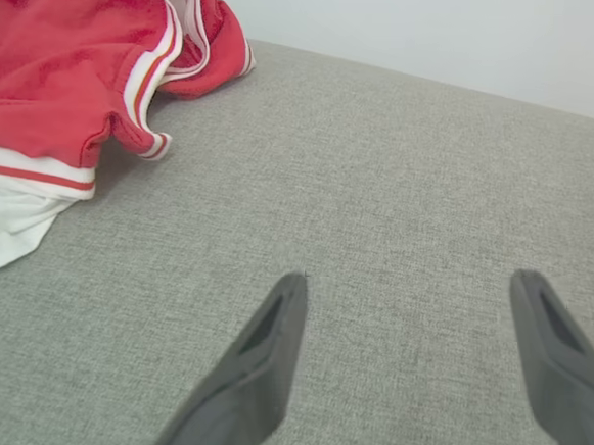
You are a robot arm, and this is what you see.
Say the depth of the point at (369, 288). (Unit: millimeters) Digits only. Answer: 216
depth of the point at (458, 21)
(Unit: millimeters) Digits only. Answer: 580
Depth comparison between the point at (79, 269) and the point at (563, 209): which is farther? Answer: point at (563, 209)
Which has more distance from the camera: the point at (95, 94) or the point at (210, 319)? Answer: point at (95, 94)
